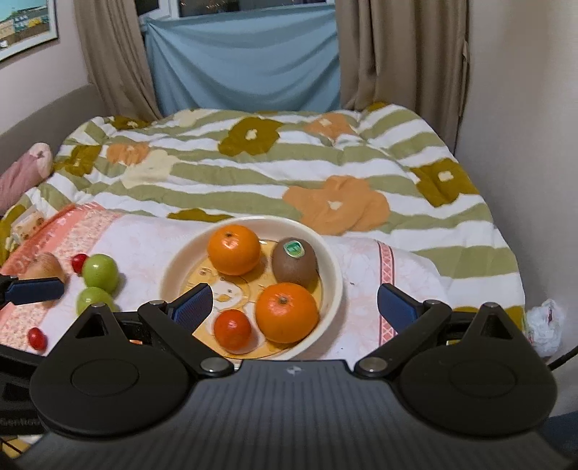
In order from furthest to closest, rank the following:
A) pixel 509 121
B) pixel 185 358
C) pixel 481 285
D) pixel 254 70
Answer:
pixel 254 70, pixel 509 121, pixel 481 285, pixel 185 358

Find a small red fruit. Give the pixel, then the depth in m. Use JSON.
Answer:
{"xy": [78, 263], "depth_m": 0.315}

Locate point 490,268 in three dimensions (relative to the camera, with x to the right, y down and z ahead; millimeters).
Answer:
(423, 98, 457)

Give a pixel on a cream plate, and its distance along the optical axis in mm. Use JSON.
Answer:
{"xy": [333, 274], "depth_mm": 273}

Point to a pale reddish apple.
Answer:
[45,265]

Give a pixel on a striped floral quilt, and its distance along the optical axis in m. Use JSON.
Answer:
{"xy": [274, 173], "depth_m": 0.821}

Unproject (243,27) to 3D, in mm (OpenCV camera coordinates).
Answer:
(-264, -1059, 1168)

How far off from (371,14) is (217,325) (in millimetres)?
1198

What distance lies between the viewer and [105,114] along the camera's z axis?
138.1cm

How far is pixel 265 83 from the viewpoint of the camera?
137.2 cm

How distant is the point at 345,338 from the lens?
0.815 feet

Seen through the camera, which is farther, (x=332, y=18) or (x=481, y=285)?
(x=332, y=18)

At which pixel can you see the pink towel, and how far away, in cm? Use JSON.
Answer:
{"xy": [144, 246], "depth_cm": 36.5}

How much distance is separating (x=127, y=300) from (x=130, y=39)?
62.32 inches

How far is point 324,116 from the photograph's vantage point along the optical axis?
3.683 ft

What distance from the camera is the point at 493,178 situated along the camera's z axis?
864 millimetres

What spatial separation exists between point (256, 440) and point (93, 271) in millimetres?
344

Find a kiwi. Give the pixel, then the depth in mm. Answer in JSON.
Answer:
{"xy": [294, 261], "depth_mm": 277}

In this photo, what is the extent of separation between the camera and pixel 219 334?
0.228 metres

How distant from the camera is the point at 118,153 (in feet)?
3.243

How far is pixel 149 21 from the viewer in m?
1.126

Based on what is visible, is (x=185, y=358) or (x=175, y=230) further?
(x=175, y=230)

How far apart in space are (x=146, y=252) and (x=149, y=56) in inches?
62.20
